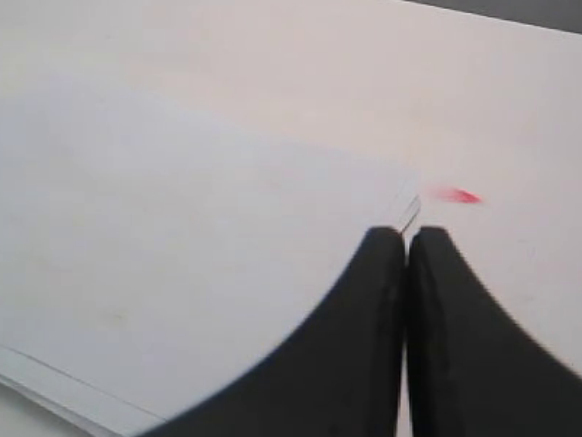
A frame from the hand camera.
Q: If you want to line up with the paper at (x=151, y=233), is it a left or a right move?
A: left
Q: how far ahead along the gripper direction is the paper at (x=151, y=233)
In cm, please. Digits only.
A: 28.3
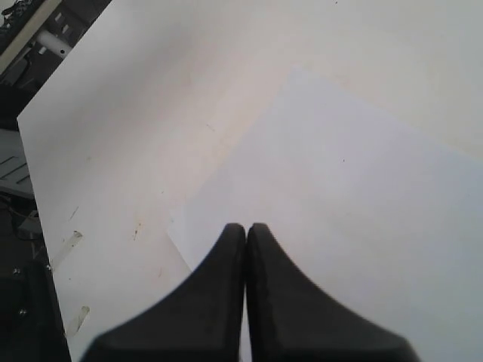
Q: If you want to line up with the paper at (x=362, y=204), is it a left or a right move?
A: right
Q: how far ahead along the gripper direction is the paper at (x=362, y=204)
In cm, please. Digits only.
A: 17.7
